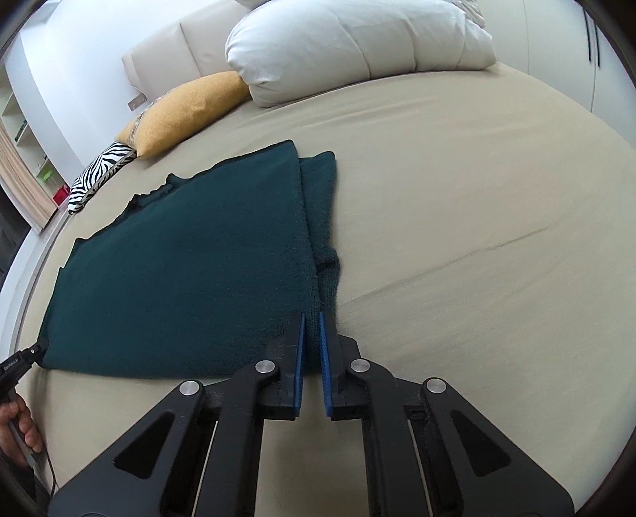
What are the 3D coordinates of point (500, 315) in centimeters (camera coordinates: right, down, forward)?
(11.2, 3.5, 11.1)

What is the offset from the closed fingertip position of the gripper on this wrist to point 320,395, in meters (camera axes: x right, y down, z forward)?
(0.004, 0.036, -0.015)

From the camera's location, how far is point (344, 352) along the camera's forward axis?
0.283 feet

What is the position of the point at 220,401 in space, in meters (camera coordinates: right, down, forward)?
(-0.028, 0.044, 0.063)

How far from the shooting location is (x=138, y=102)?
1.276m

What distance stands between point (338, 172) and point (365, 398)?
204 millimetres

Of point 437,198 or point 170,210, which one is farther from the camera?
point 170,210

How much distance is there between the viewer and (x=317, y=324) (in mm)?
131

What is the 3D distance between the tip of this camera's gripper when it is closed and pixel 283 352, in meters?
0.045

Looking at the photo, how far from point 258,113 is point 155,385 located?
0.482 m

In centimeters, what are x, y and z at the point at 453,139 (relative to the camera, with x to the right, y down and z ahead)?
(15.9, -13.1, 22.0)

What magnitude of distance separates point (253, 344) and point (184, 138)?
57.1 cm

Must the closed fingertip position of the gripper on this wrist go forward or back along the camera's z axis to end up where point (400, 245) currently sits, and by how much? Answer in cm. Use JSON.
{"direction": "forward", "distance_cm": 3.1}

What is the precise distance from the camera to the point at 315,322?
13.3 centimetres

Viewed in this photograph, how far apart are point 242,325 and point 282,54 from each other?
42.7 cm

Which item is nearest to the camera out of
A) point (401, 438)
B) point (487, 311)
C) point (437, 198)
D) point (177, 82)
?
point (401, 438)

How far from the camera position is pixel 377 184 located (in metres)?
0.203

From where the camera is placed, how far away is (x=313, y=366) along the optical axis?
0.395ft

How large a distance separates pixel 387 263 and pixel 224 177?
212 mm

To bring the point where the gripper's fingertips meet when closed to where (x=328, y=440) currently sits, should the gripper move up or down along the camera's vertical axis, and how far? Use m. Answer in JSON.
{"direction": "down", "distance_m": 0.056}

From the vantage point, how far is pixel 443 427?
47 millimetres

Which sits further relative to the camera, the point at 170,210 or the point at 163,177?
the point at 163,177

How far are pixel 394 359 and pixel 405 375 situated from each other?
1.1 centimetres

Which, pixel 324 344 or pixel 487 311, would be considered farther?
pixel 487 311

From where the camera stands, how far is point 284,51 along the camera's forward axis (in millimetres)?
313

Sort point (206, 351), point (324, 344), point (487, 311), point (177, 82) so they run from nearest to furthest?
1. point (324, 344)
2. point (487, 311)
3. point (206, 351)
4. point (177, 82)

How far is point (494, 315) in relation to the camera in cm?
11.3
